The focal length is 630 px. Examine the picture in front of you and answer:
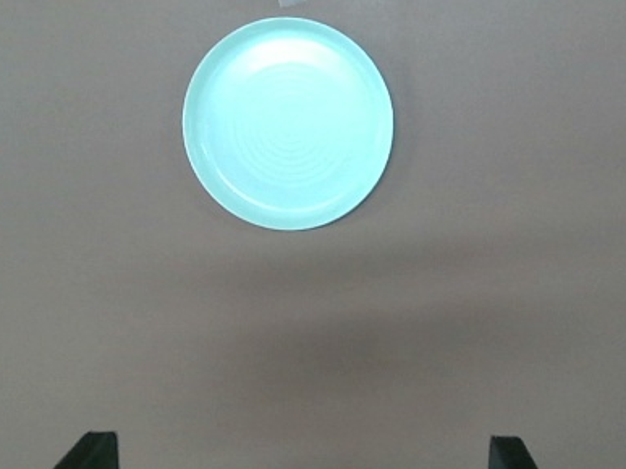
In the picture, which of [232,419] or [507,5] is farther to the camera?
[232,419]

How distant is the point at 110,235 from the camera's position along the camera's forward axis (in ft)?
1.955

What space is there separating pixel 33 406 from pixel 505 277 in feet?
1.568

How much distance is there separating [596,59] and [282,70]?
0.273 meters

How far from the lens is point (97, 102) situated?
57.1 centimetres

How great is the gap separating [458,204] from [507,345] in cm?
14.2

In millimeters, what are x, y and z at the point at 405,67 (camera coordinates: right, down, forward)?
(81, -147, 540)

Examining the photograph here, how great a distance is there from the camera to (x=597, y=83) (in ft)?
1.729

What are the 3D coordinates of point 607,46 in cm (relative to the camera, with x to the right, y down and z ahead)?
(25.4, -16.2, 52.0)

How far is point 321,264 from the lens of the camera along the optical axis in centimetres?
58.4

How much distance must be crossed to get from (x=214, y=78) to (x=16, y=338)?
12.61 inches

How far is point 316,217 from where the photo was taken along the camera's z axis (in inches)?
22.21

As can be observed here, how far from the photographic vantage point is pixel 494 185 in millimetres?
554

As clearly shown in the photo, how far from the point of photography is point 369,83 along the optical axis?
0.540 meters

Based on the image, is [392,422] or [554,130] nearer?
[554,130]

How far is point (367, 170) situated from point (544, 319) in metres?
0.216

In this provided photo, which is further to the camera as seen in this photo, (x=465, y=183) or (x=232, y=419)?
(x=232, y=419)

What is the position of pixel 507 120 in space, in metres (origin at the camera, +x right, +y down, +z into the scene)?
(0.171, -0.101, 0.541)

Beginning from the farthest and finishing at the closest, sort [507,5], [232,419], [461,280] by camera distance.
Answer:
1. [232,419]
2. [461,280]
3. [507,5]

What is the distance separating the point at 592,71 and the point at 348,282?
0.936ft

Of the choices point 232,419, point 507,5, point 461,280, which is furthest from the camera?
point 232,419

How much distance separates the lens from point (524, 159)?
1.793ft

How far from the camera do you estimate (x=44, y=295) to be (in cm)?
61.4
